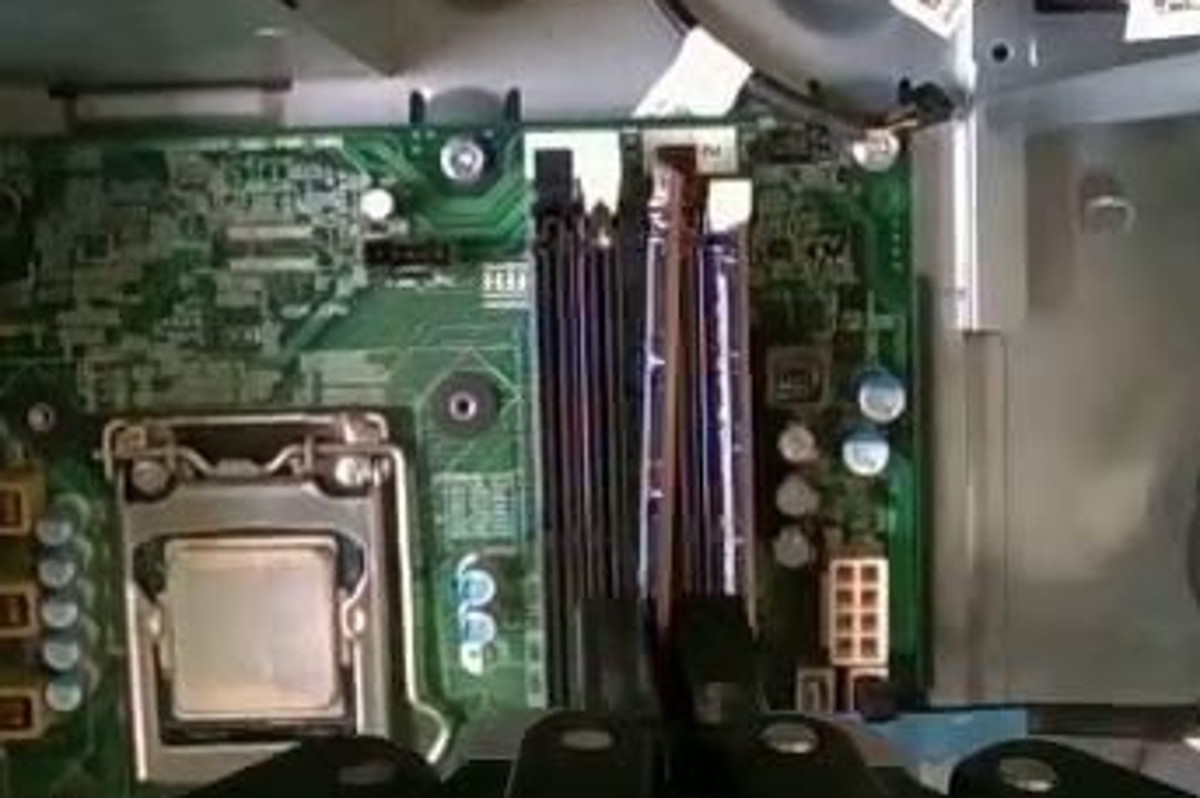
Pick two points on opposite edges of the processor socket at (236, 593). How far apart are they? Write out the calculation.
Physical size ≈ 5.0 cm
Edges: (128, 604), (410, 576)
Size in pixels = √((410 − 128)² + (604 − 576)²) = 283 px
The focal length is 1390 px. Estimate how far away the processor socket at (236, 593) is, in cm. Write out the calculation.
Depth = focal length × physical size / size in pixels = 1390 × 5.0 / 283 = 24.6 cm
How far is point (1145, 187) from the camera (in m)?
0.261
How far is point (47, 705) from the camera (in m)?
0.245
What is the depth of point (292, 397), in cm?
24.6
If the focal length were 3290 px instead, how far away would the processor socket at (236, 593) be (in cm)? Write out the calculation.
Depth = focal length × physical size / size in pixels = 3290 × 5.0 / 283 = 58.1 cm
